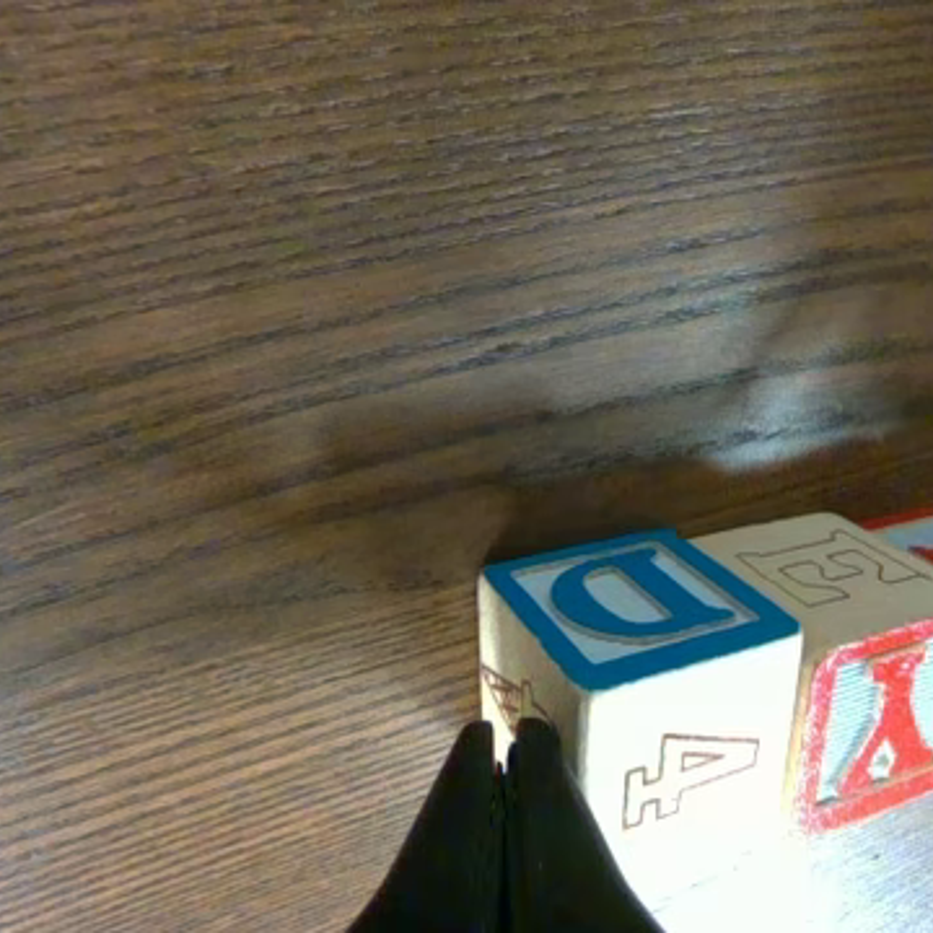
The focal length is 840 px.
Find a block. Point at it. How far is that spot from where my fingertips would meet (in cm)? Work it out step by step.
Where the fingertips would meet: at (503, 765), depth ≈ 9.5 cm
Block: at (892, 618), depth ≈ 10.2 cm
Ahead = object depth − fingertip depth = 10.2 − 9.5 = 0.7 cm
Right of the fingertips ≈ 4.7 cm
Down from the fingertips ≈ -1.5 cm
Total distance = √(ahead² + right² + down²) = √(0.7² + 4.7² + (-1.5)²) = 5.0 cm
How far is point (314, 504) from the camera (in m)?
0.099
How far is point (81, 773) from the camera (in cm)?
9.9
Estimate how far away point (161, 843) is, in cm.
10.6
